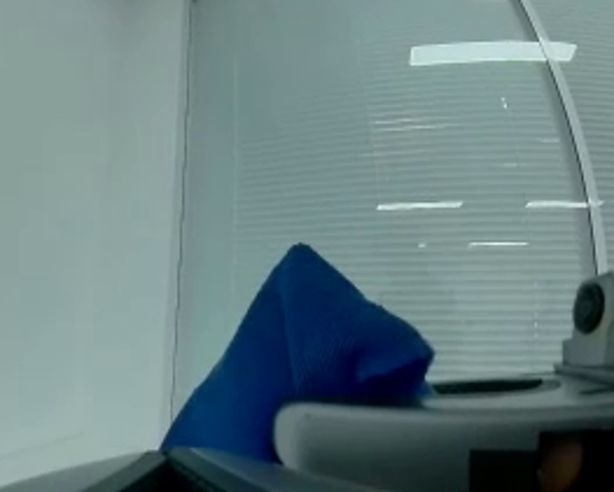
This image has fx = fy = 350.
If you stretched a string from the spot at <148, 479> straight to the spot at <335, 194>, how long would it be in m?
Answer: 0.900 m
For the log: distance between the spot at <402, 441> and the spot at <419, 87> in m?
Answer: 1.065 m
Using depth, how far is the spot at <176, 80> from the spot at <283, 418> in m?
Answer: 1.206 m
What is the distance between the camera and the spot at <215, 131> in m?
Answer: 1.025 m
